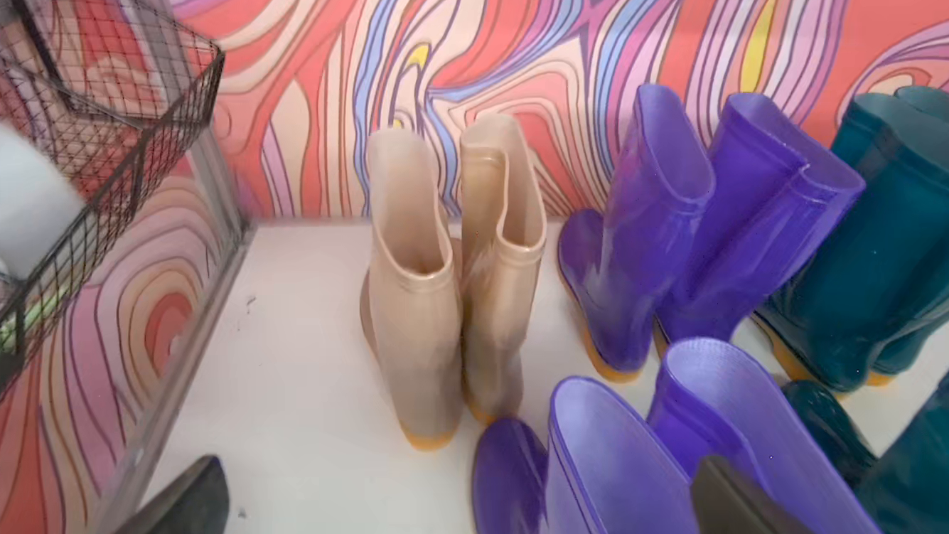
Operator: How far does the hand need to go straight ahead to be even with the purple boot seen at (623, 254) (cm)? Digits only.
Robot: 31.0
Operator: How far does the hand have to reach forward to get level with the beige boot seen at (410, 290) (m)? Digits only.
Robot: 0.183
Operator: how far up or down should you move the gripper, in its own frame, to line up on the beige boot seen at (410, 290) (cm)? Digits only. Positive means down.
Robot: 8.6
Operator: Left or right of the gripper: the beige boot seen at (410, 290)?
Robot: left
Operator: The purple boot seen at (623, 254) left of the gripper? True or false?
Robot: false
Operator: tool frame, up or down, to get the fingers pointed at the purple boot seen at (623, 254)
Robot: down
